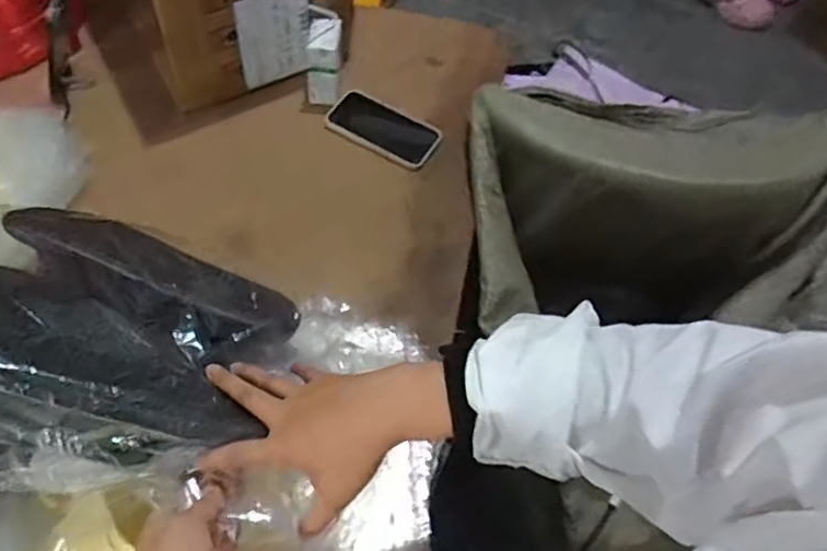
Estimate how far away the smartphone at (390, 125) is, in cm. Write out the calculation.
Edge pixels: (333, 105), (433, 154)
Actual size across the line of sight ≈ 16.3 cm
Size in the image = √((433 - 333)² + (154 - 105)²) = 111 px
Focal length ≈ 630 px
Distance = focal length · actual size / size in the image = 630 · 16.3 / 111 = 92.5 cm
